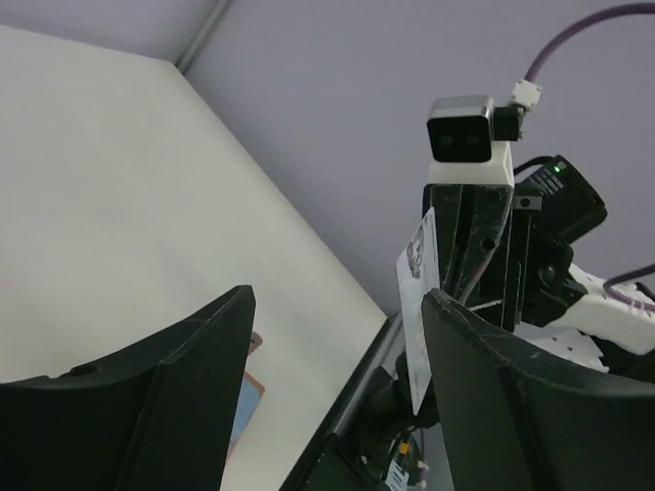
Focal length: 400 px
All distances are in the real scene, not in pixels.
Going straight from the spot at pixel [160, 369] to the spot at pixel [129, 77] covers 78.0 centimetres.
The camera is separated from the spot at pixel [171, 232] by 53.5 centimetres.
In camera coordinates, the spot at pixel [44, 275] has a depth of 37.9 centimetres.
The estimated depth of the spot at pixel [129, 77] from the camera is 70.3 centimetres.
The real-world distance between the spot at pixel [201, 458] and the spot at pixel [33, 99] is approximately 59.4 centimetres.
